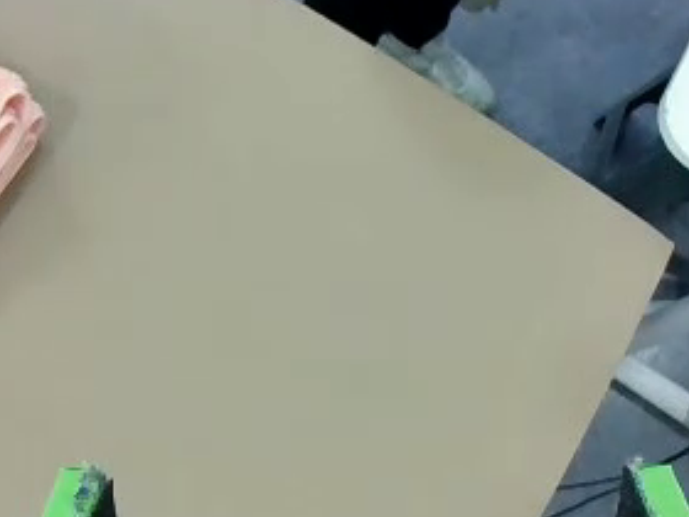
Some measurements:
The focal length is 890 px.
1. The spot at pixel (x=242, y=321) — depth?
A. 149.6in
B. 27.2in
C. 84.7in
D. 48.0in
B. 27.2in
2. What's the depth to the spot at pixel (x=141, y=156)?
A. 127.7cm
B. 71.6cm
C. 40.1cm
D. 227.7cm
B. 71.6cm
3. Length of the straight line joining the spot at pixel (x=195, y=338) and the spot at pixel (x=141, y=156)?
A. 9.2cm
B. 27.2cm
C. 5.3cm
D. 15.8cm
D. 15.8cm
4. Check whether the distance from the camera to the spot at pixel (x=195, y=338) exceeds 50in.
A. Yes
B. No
B. No
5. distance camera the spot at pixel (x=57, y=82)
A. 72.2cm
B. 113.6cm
A. 72.2cm
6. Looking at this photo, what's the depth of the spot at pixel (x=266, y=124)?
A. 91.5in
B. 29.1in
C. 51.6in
B. 29.1in
